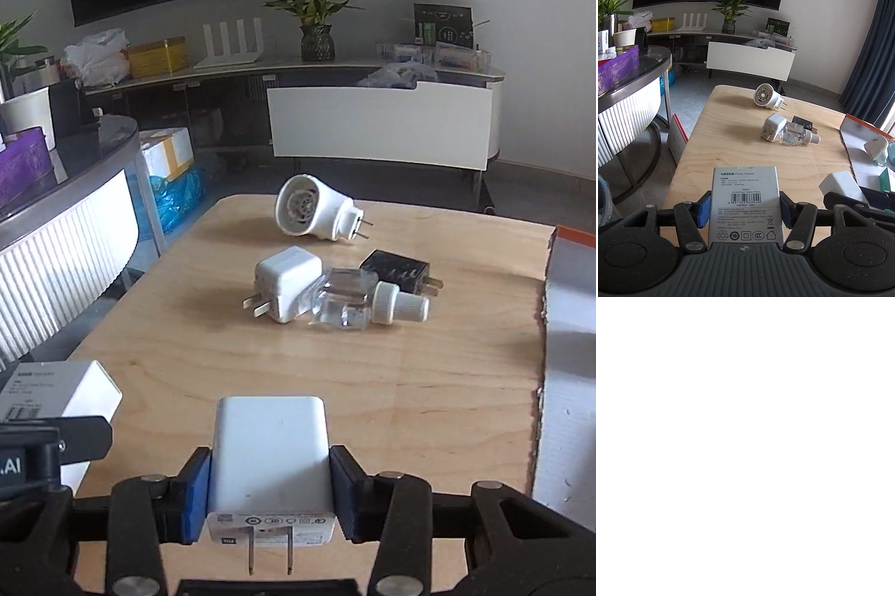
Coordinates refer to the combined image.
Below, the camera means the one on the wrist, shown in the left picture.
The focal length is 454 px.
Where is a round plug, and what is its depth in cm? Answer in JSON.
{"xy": [313, 216], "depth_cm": 36.2}
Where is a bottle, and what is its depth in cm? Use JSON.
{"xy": [356, 304], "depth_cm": 28.0}
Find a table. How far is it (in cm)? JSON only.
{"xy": [417, 386], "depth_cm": 25.3}
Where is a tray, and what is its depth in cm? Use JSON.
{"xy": [586, 410], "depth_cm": 21.6}
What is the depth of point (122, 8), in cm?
128.0
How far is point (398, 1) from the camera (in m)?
1.067
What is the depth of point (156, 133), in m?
1.268
